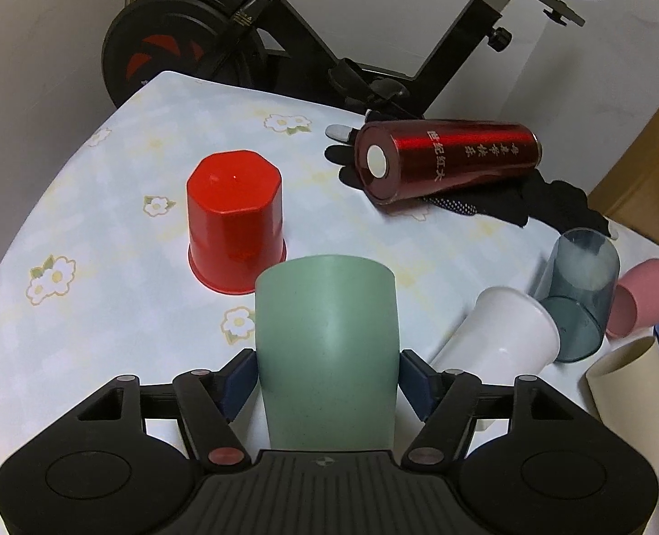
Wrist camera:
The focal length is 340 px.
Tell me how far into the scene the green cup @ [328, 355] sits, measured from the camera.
Around 0.117 m
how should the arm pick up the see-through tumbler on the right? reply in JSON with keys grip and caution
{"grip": "close gently around the sides", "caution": "it may be breakable and it's close to other cups, so avoid knocking them"}
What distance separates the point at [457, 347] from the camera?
Around 0.161 m
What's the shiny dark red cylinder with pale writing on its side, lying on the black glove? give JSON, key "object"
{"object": "bottle or flask"}
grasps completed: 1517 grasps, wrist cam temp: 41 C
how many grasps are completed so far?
1517 grasps have been completed so far.
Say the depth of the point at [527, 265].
Around 0.256 m
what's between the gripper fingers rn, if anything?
a light green cup
